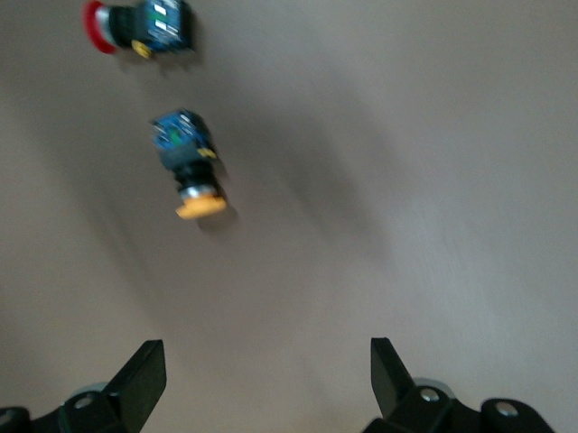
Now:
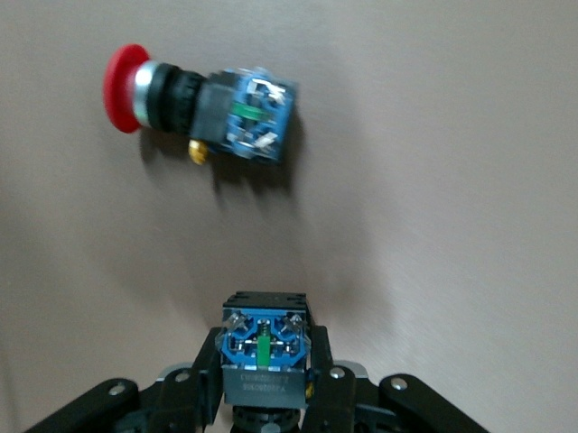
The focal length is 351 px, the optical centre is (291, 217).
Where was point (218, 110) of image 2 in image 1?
[142, 20]
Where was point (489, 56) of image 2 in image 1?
out of view
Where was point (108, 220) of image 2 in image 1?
[114, 111]
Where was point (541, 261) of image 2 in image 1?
[351, 56]
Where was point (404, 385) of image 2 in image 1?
on the gripper
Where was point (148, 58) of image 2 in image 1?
[105, 8]
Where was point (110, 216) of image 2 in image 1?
[115, 108]
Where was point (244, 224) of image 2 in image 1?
[183, 89]
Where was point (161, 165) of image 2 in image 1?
[132, 71]
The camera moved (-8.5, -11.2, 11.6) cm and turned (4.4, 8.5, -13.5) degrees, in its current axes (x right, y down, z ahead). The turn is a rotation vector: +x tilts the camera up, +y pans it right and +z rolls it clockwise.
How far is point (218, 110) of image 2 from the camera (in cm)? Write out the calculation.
In image 1: (142, 20)
Lens distortion: small
Without the rotation = (142, 20) rotated by (-4.4, -8.5, 13.5) degrees = (135, 7)
Disparity in y = 7 - 110 = -103 px
Pixels from centre = 7 - 217 = -210 px
Depth = (focal length * move down - pixels from centre * move ahead) / disparity = (351 * (-11.2) - (-210) * 11.6) / (-103) = (-3931.2 - (-2436)) / (-103) = -1495.2 / (-103) = 14.5 cm
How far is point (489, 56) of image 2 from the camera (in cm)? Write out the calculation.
In image 1: out of view, so can't triangulate
Depth ~ 16.1 cm
